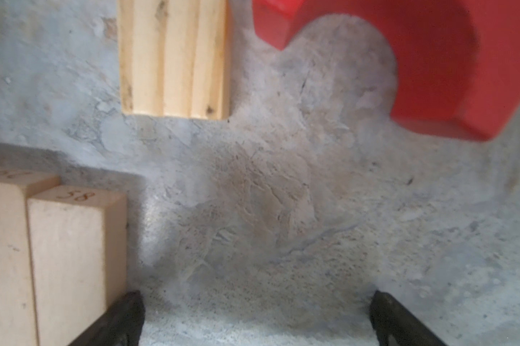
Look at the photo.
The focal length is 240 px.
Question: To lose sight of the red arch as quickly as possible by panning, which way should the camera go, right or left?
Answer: Left.

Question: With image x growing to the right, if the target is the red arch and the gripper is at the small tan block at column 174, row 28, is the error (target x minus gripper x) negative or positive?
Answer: Positive.

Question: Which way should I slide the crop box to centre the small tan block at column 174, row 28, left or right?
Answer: Left.

